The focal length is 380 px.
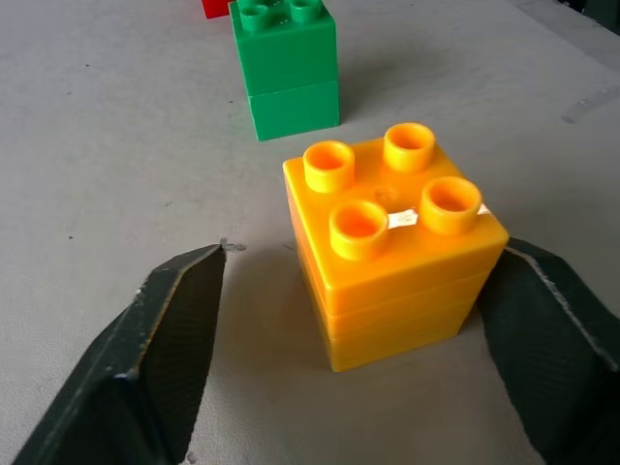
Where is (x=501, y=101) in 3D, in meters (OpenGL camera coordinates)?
(0.070, 0.048, -0.138)

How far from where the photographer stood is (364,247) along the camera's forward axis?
64 mm

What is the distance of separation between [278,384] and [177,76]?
0.14 meters

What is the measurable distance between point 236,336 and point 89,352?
37 mm

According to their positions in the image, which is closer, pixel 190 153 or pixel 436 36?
pixel 190 153

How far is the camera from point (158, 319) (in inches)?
2.44

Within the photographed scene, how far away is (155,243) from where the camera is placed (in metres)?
0.11

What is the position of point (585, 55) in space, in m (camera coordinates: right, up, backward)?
(0.110, 0.071, -0.151)

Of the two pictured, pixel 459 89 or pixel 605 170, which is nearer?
pixel 605 170

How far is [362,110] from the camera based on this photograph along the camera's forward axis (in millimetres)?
140

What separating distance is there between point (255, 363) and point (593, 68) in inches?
6.45

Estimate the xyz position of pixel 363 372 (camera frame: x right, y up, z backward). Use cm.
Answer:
(1.2, -3.2, -8.7)

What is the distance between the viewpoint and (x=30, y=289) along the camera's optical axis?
0.341 ft

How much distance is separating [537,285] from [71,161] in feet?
0.49

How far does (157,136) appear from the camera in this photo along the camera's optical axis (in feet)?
0.46

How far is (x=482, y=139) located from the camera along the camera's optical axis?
0.414 feet

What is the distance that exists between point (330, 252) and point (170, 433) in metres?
0.04

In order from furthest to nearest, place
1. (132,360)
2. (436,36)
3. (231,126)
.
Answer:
1. (436,36)
2. (231,126)
3. (132,360)

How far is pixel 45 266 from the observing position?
10.9cm

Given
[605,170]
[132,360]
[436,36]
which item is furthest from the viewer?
[436,36]

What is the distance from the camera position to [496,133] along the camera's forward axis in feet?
0.42

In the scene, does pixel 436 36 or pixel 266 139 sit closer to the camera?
pixel 266 139

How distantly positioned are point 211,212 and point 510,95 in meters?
0.12
